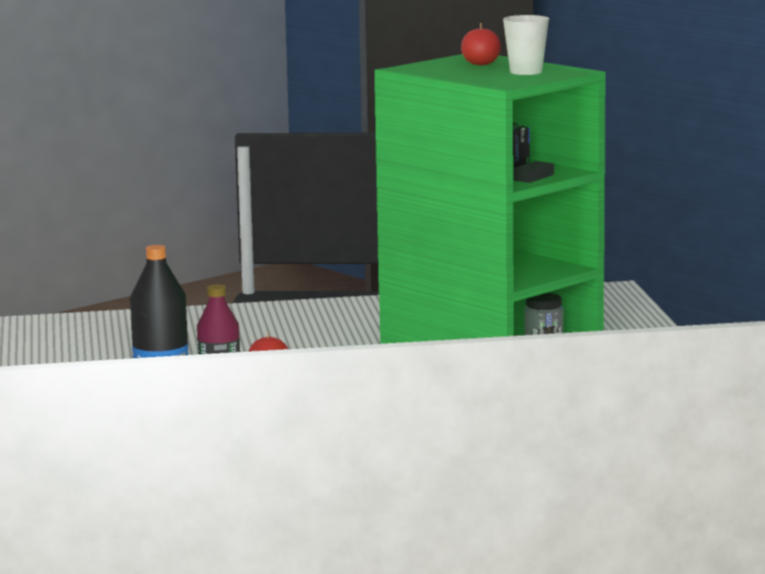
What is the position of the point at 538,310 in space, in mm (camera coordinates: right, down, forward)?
(263, 39, 3925)

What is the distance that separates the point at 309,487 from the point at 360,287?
414.3 cm

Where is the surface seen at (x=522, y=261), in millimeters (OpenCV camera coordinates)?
(241, -44, 4000)

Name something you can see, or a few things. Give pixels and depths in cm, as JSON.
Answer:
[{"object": "block", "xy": [533, 171], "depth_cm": 383.3}]

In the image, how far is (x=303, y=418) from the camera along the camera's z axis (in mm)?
3254

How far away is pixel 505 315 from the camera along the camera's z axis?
12.500 feet

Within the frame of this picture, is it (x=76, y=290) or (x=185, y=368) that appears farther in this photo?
(x=76, y=290)

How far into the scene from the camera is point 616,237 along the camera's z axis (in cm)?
660.2

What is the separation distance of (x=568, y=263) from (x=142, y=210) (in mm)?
3530

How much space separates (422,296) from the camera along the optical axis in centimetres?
394.9

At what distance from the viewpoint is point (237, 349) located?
378.7cm

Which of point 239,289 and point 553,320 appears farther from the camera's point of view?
point 239,289

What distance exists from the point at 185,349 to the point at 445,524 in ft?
1.864

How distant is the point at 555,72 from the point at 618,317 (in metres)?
0.624

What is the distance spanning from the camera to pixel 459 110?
3.796 m

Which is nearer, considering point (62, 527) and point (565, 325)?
point (62, 527)

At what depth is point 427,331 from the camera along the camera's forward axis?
3956 mm

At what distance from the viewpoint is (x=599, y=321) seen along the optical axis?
3972 mm
